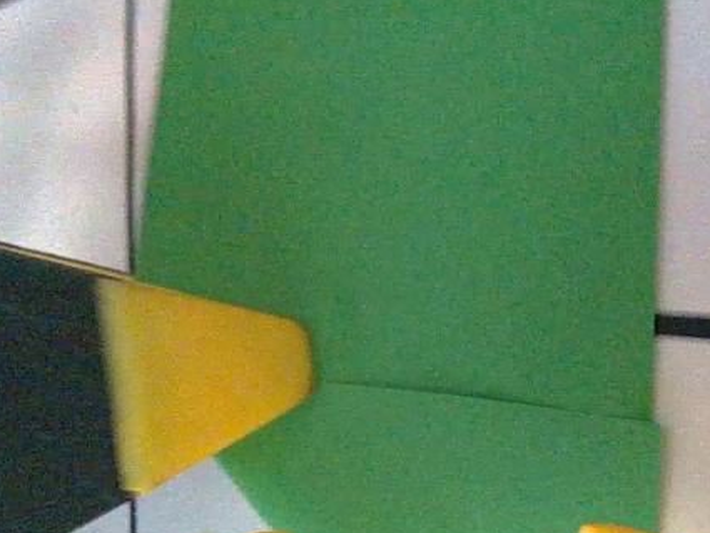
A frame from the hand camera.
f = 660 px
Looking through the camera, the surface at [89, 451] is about 10 cm away.
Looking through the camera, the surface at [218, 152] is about 18 cm away.
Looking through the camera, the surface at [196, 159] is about 18 cm away.
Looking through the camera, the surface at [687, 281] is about 10 cm away.
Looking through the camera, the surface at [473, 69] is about 13 cm away.
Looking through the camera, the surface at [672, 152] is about 10 cm away.
